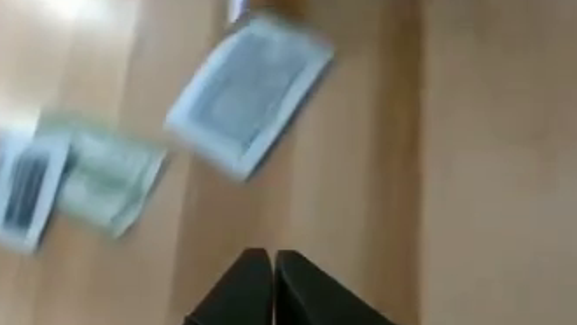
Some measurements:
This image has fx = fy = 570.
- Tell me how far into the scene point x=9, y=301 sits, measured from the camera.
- 23.3 cm.
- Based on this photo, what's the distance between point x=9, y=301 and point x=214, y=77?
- 13.2 cm.
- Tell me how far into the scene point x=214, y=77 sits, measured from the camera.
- 22.5 cm.
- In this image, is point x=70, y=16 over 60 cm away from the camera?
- No.
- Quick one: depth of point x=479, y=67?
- 17.9 cm.
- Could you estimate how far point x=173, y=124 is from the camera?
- 22.7 cm.
